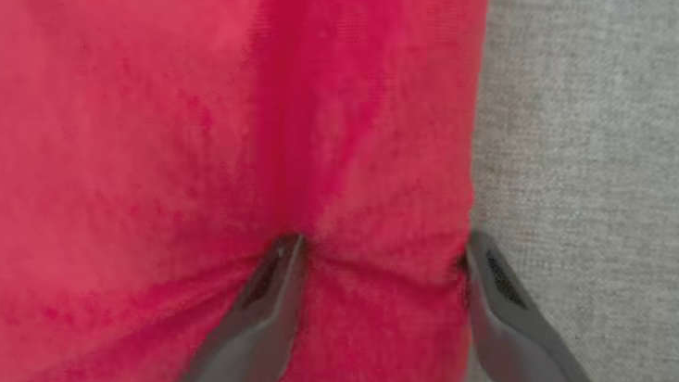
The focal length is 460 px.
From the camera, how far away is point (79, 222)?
10.6cm

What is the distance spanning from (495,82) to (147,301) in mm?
89

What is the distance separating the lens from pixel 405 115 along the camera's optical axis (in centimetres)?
9.5

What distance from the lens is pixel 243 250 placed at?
10.4cm

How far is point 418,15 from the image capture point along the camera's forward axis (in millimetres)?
96

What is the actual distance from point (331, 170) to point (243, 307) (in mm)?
34

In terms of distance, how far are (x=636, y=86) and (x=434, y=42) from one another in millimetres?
43

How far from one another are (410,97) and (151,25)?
58 millimetres

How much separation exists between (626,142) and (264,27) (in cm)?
8.0

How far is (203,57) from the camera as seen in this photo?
10.3 centimetres

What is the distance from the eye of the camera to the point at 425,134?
3.71 inches

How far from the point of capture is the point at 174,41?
10.4cm

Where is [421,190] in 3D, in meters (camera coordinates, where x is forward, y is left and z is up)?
(0.094, -0.017, 0.000)

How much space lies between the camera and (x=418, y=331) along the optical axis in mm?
95

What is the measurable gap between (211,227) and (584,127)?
83mm

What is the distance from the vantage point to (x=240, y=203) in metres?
0.10

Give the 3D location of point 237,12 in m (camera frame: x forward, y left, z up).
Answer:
(0.103, 0.021, 0.038)

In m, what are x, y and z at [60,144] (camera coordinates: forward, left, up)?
(0.108, 0.060, 0.010)
